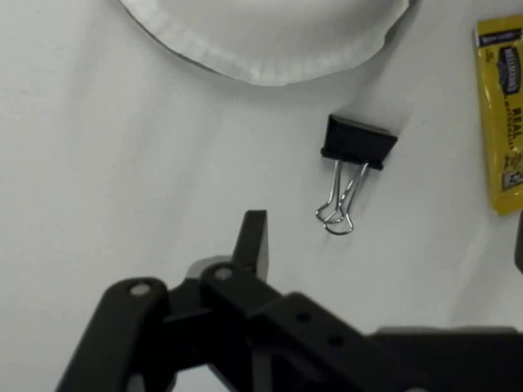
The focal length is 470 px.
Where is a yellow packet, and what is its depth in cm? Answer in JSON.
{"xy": [504, 35], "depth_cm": 23.4}
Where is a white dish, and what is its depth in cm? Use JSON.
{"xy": [275, 6], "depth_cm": 16.5}
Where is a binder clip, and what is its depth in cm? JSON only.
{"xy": [359, 143], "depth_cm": 22.7}
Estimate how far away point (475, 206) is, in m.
0.267
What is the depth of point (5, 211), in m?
0.200
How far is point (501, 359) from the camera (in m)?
0.088
